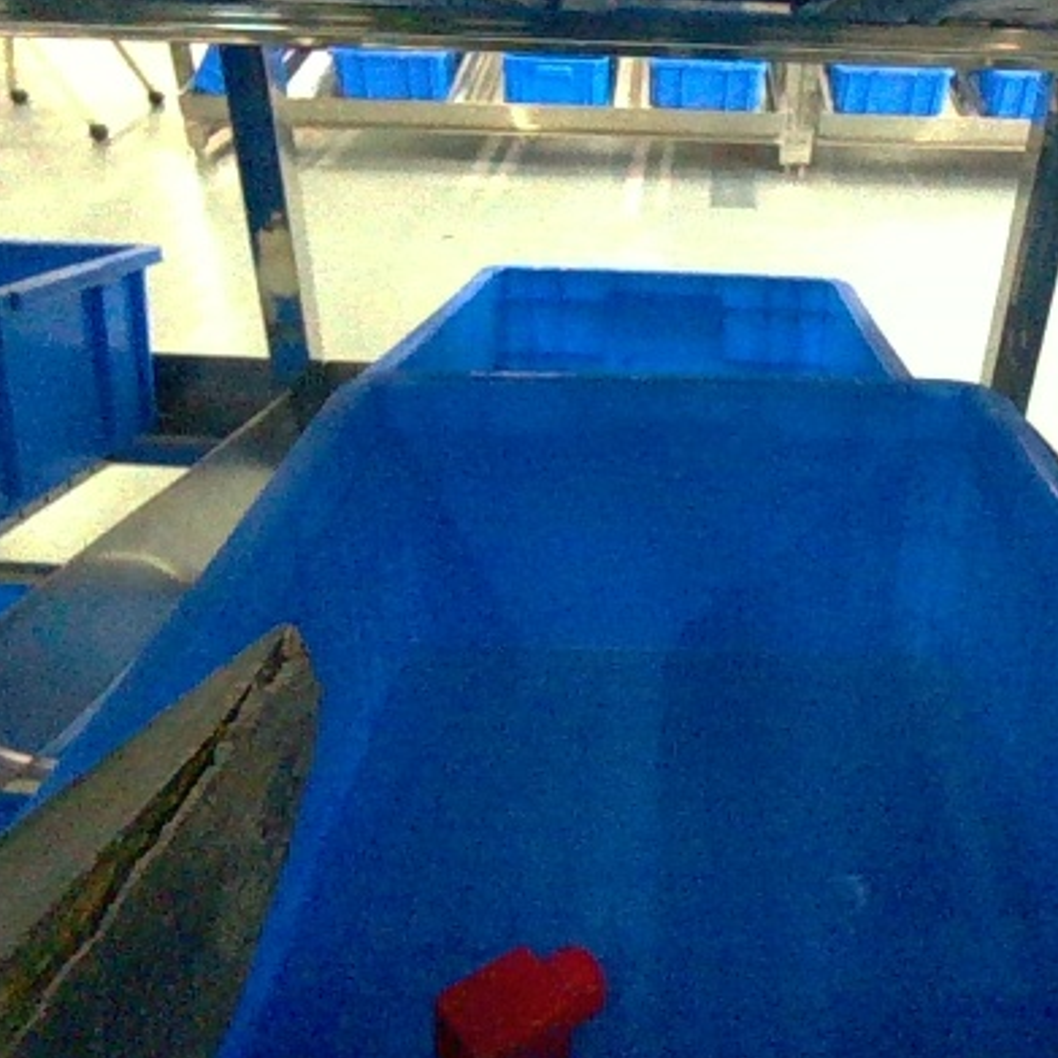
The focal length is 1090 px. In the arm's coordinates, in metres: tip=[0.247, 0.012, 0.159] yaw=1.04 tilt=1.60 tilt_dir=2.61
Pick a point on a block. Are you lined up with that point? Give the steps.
Block: at (520, 1005)
Going straight down, the gripper lands: below the image
Offset right in the image: about -0.054 m
Offset up in the image: about 0.157 m
Image right, in the arm's axes = (cos(yaw), sin(yaw)) = (cos(1.04), sin(1.04)) = (0.506, 0.862)
Image up, in the arm's axes = (-sin(yaw), cos(yaw)) = (-0.862, 0.506)
Move = offset right * image right + offset up * image up = -0.054 * (0.506, 0.862) + 0.157 * (-0.862, 0.506) = (-0.163, 0.033) m
Goal = tip + move = (0.247, 0.012) + (-0.163, 0.033) = (0.084, 0.045) m
Distance to move = sqrt((-0.163)^2 + 0.033^2) = 0.166 m
Lined up (within 0.02 m)? 0.166 >= 0.02, so no
